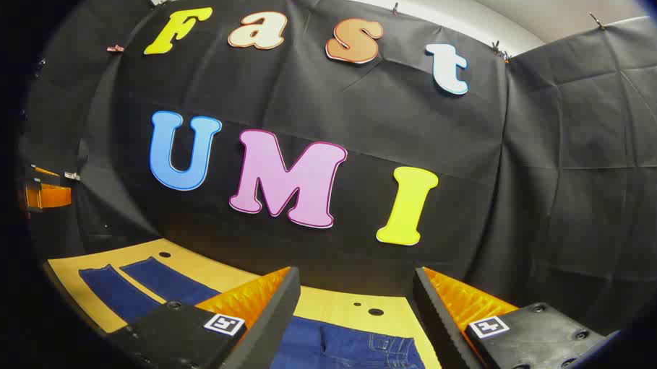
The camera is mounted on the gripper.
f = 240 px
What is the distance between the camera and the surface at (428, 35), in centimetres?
69.8 centimeters
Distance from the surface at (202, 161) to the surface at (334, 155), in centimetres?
47.0 centimeters
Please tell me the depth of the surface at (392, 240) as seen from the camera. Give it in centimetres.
76.3 centimeters
